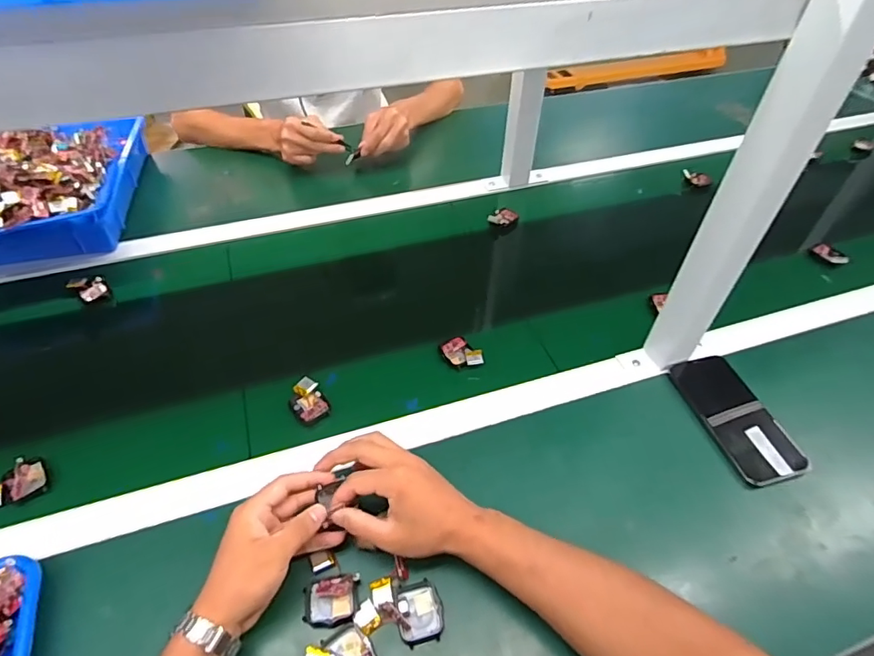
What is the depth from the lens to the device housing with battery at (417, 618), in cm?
43.5
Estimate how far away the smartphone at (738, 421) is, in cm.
58.3
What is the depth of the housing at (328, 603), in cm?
43.8
